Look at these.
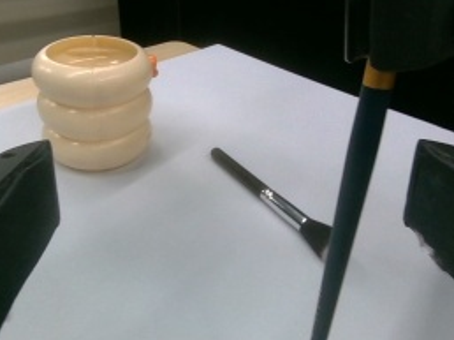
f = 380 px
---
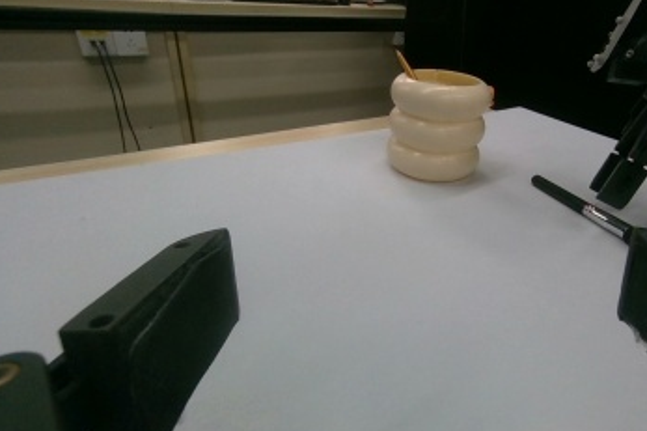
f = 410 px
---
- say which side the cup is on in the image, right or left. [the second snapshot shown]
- right
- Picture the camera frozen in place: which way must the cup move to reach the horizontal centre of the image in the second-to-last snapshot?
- right
